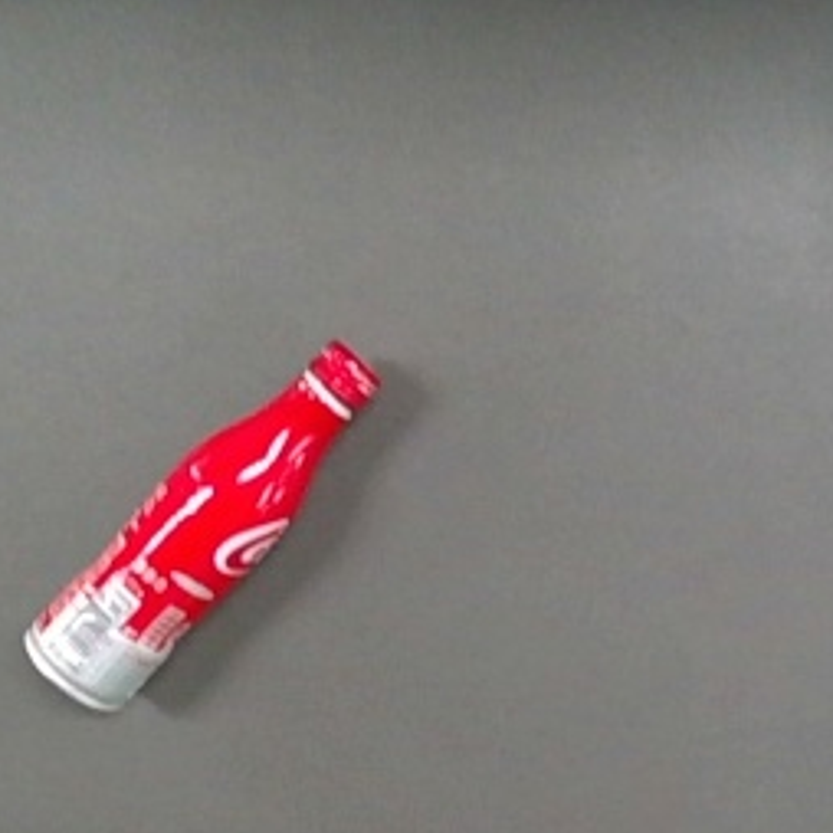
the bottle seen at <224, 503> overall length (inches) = 7.4
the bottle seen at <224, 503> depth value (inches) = 20.6
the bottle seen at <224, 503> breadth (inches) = 2.0
